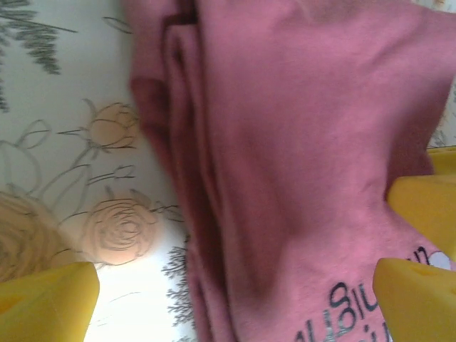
To reach the lighter pink cloth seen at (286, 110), the hand has to go right.
The up/down offset of the lighter pink cloth from the tool axis, in the tool frame, is 4.6 centimeters up.
Depth-wise, along the approach, the lighter pink cloth lies in front of the fingers by 4.1 centimeters.
